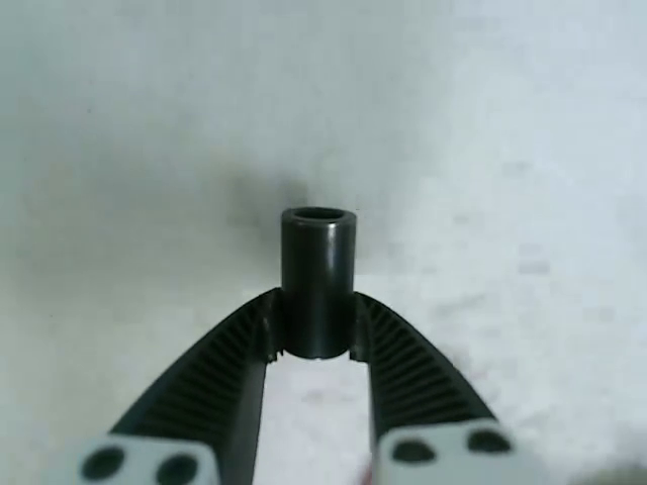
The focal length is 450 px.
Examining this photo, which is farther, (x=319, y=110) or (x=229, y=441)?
(x=319, y=110)

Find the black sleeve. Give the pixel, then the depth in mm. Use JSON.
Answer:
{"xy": [318, 265], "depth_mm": 110}

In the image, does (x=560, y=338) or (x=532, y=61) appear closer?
(x=532, y=61)

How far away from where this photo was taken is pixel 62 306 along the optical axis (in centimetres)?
13.5

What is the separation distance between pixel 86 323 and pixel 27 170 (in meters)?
0.048

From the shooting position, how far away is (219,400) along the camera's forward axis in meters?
0.090

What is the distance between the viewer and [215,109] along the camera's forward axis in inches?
4.36

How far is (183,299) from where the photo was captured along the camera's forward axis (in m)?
0.133

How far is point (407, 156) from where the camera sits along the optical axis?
11.4 centimetres

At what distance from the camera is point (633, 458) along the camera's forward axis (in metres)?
0.155

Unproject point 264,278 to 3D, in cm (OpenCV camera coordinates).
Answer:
(-2.0, 1.0, 12.9)

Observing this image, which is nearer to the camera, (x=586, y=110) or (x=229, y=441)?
(x=229, y=441)

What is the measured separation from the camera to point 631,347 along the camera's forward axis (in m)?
0.136

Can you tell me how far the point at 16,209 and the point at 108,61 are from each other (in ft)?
0.162

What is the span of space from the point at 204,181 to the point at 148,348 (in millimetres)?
58

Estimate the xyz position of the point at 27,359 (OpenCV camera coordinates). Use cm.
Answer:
(-9.6, 3.7, 14.4)

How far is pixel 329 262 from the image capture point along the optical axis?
0.111 metres

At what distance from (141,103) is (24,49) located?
0.028 m
